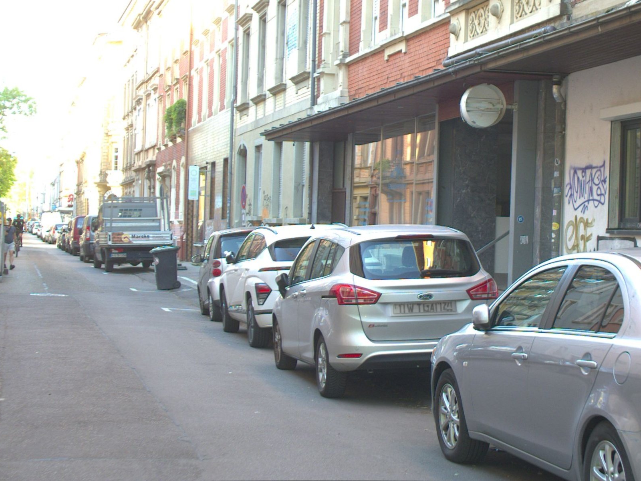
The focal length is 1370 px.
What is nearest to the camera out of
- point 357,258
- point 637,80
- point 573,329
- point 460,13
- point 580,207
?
point 573,329

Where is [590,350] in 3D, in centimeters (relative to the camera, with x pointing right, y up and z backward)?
(143, -58, -728)

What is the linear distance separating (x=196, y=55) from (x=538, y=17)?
39.6 m

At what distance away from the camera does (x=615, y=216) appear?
632 inches

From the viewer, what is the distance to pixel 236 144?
150 ft

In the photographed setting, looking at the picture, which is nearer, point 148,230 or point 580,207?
point 580,207

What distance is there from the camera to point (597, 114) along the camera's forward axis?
16.7 m

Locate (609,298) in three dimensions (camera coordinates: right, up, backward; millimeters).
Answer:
(1486, -298, -7063)

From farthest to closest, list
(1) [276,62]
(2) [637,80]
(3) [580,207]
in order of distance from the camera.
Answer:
1. (1) [276,62]
2. (3) [580,207]
3. (2) [637,80]

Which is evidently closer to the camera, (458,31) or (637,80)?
(637,80)

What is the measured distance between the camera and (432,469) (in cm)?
916

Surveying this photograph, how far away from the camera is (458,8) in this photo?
22.3 metres

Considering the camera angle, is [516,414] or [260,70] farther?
[260,70]

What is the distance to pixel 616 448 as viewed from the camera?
21.8 ft

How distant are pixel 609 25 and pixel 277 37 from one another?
24.4m

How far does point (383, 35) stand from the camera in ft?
90.8

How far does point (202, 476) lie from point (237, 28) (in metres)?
38.8

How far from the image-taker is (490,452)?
904 cm

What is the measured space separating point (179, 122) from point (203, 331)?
133ft

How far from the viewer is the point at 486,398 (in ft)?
28.5

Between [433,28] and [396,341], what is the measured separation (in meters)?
12.1

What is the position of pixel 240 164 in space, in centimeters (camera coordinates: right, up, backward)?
(-267, 252, -4580)

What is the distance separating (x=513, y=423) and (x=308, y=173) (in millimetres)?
26097
